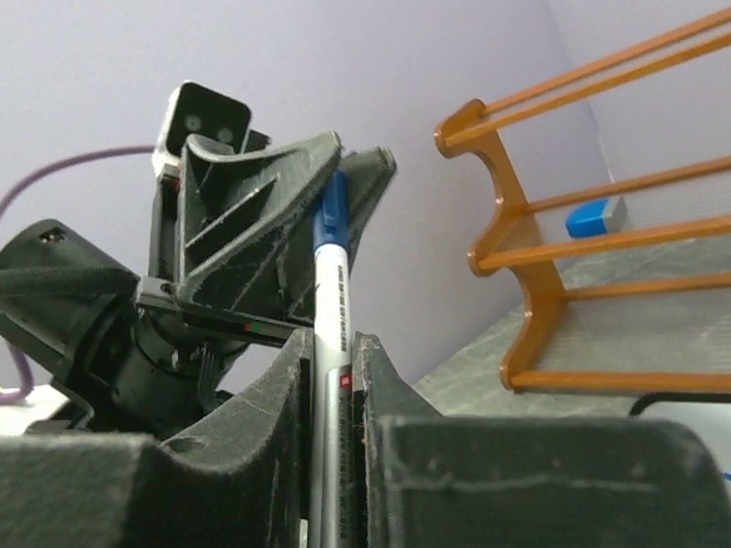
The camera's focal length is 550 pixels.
Operator: Need depth of the spot at pixel <89, 129> from the camera. A rough figure will do.
Robot: About 59 centimeters from the camera.
Operator: Estimate the real-world distance between the spot at pixel <322, 138> and the spot at pixel <89, 129>. A rough figure will do.
Robot: About 52 centimeters.
Operator: From the spot at pixel <19, 284>, how far is the spot at pixel <108, 30>? A rough figure will do.
Robot: About 43 centimeters apart.
Operator: What's the camera depth reading for the spot at pixel <19, 284>? A rough figure will do.
Robot: Its depth is about 27 centimeters.
